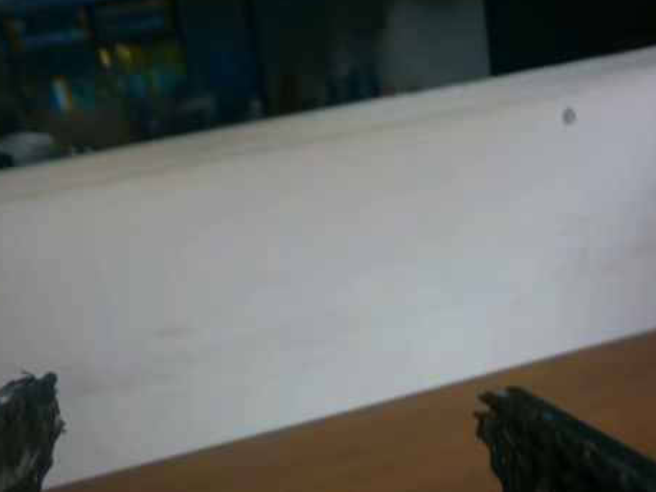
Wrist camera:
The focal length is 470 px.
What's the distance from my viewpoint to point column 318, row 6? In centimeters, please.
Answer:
58.6cm
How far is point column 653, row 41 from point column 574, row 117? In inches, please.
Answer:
8.1in
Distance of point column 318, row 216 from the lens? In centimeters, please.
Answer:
56.0cm
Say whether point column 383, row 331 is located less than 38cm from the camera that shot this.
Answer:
no
